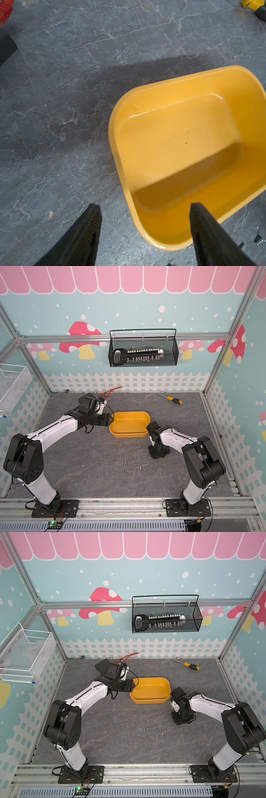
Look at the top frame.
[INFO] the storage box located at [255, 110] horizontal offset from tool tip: 18.5 centimetres right
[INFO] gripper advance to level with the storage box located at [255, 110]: 16.9 centimetres
